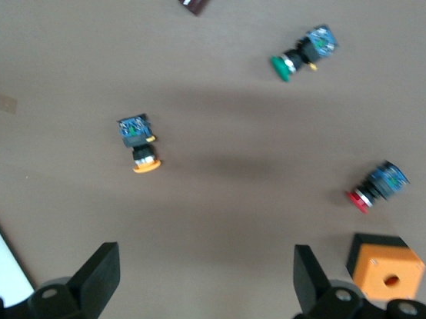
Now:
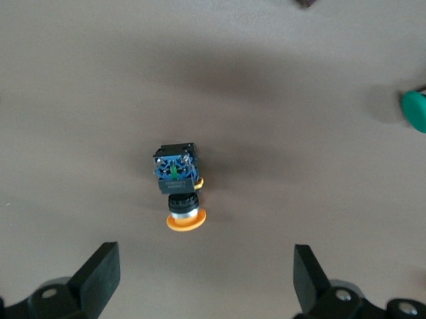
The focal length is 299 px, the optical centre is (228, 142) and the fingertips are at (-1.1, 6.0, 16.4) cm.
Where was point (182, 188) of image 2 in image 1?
[138, 141]
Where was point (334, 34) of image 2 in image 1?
[219, 28]
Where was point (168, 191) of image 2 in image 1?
[130, 145]
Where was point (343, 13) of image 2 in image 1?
[221, 15]
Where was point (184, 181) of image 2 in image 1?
[139, 136]
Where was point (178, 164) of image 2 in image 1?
[133, 125]
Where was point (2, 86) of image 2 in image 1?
[18, 92]
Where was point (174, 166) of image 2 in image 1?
[131, 127]
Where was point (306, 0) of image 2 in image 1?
[192, 10]
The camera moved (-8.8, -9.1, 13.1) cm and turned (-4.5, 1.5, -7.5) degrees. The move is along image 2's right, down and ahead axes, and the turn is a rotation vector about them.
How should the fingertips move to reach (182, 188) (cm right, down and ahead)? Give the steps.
Match in image 1: (138, 141)
Lens distortion: small
Without the rotation = (138, 141) rotated by (4.5, -1.5, 7.5) degrees = (131, 105)
Shift in y = 105 - 188 = -83 px
Pixels from centre = 105 - 142 = -37 px
Depth = (focal length * move down - pixels from centre * move ahead) / shift = (299 * (-9.1) - (-37) * 13.1) / (-83) = (-2720.9 - (-484.7)) / (-83) = -2236.2 / (-83) = 26.9 cm
Right of the camera = (x - centre x) * depth / focal length = (182 - 228) * 26.9 / 299 = -4.1 cm
Down from the camera = (y - centre y) * depth / focal length = (188 - 142) * 26.9 / 299 = 4.1 cm
From the fingertips = (right, down, depth) - fingertips = (-4.1, 4.1, 26.9) - (-1.1, 6.0, 16.4) = (-3.0, -1.9, 10.5) cm
Is that point where the fingertips would close? no
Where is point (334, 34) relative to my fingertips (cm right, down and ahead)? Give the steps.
Match in image 1: (219, 28)
Lens distortion: small
Without the rotation = (219, 28) rotated by (4.5, -1.5, 7.5) degrees = (228, -1)
Shift in x = 228 - 334 = -106 px
Pixels from centre = 228 - 228 = 0 px
Depth = (focal length * move right - pixels from centre * move ahead) / shift = (299 * (-8.8) - 0 * 13.1) / (-106) = (-2631.2 - 0) / (-106) = -2631.2 / (-106) = 24.8 cm
Right of the camera = (x - centre x) * depth / focal length = (334 - 228) * 24.8 / 299 = 8.8 cm
Down from the camera = (y - centre y) * depth / focal length = (34 - 142) * 24.8 / 299 = -9.0 cm
From the fingertips = (right, down, depth) - fingertips = (8.8, -9.0, 24.8) - (-1.1, 6.0, 16.4) = (9.9, -15.0, 8.4) cm
Is that point where the fingertips would close? no
